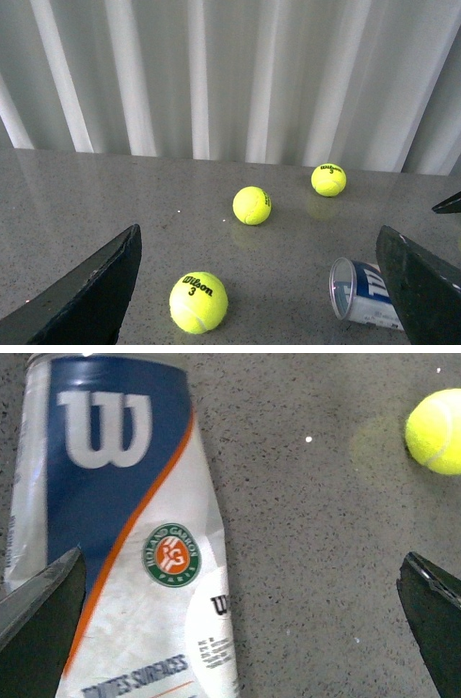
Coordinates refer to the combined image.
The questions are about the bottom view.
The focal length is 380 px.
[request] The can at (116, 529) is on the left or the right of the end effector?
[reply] left
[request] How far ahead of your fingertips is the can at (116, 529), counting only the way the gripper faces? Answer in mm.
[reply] 49
